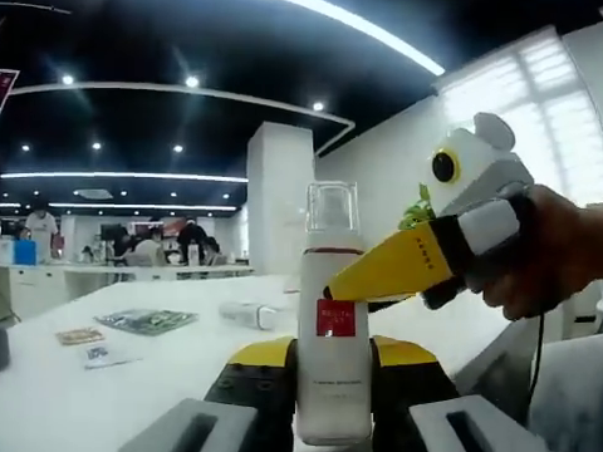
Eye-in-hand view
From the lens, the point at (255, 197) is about 315 centimetres away.
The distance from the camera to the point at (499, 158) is 14 centimetres.
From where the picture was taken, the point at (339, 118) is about 317 centimetres away.
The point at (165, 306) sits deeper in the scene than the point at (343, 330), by 33 centimetres.
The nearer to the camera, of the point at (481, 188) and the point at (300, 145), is the point at (481, 188).
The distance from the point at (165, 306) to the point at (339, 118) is 322 centimetres.
